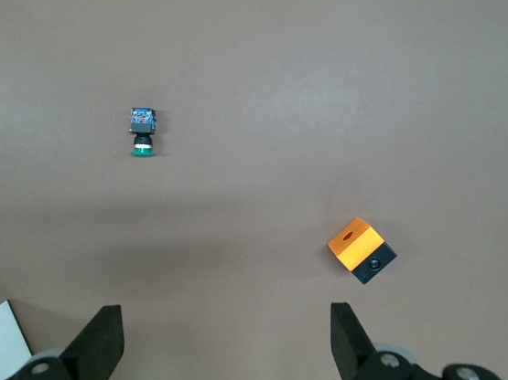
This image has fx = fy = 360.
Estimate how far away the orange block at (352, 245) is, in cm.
57.6
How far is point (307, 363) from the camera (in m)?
0.66
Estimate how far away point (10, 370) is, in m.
0.60
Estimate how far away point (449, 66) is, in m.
0.60
